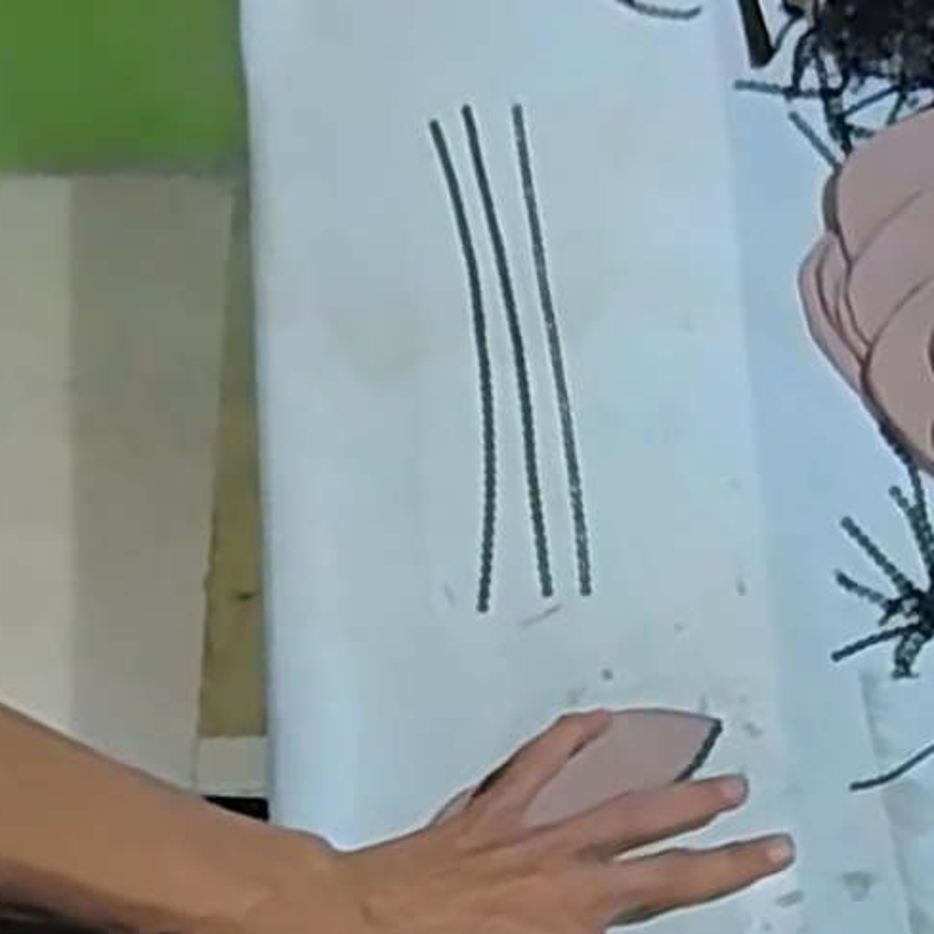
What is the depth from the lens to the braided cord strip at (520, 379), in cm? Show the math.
Opposite edges: (471, 108), (551, 590)
Physical span across the view ≈ 22.3 cm
Span in pixels = √((551 - 471)² + (590 - 108)²) = 489 px
Focal length ≈ 1470 px
Distance from the camera = focal length × physical span / span in pixels = 1470 × 22.3 / 489 = 67.0 cm
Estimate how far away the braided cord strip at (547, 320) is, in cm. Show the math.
Opposite edges: (519, 106), (589, 596)
Physical span across the view ≈ 22.5 cm
Span in pixels = √((589 - 519)² + (596 - 106)²) = 495 px
Distance from the camera = focal length × physical span / span in pixels = 1470 × 22.5 / 495 = 66.8 cm
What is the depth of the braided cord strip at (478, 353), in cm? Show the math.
Opposite edges: (439, 121), (488, 611)
Physical span across the view ≈ 22.3 cm
Span in pixels = √((488 - 439)² + (611 - 121)²) = 492 px
Distance from the camera = focal length × physical span / span in pixels = 1470 × 22.3 / 492 = 66.6 cm
